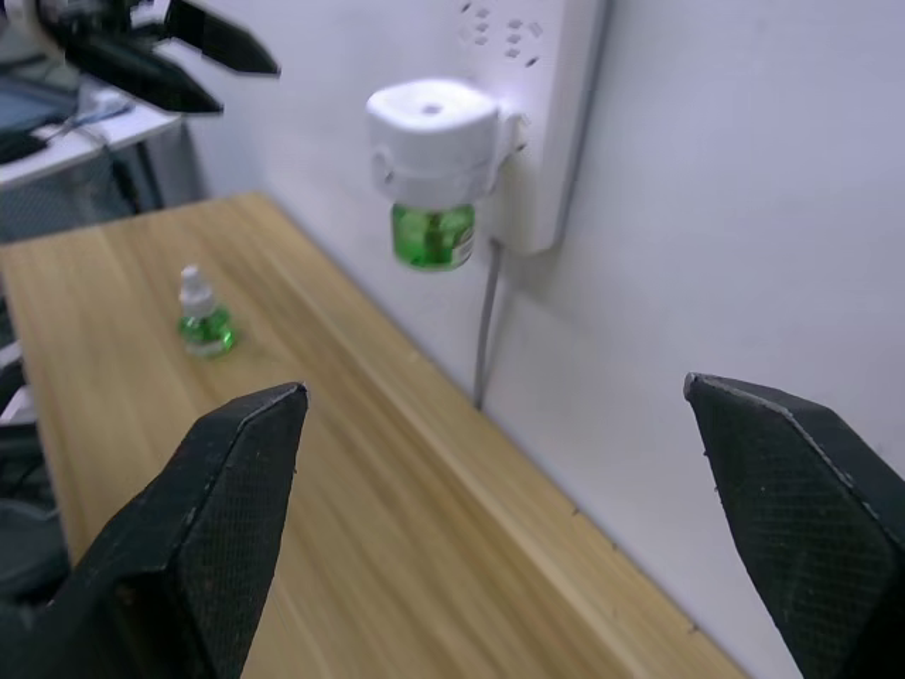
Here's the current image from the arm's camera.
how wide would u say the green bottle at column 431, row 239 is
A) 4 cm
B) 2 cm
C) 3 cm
A

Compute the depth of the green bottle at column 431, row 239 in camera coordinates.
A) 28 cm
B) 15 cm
A

